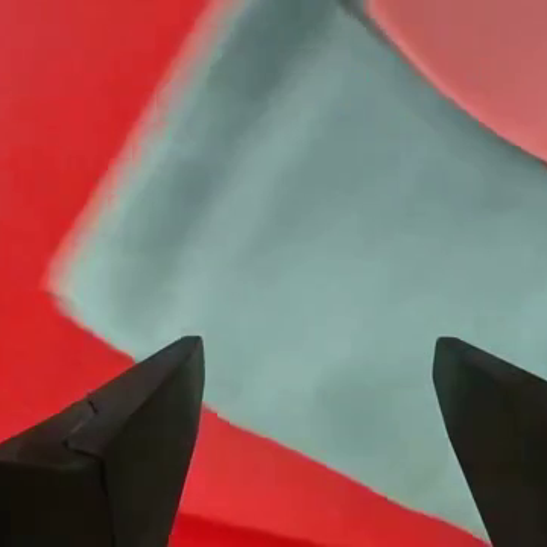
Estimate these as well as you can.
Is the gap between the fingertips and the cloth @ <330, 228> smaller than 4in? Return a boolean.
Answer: true
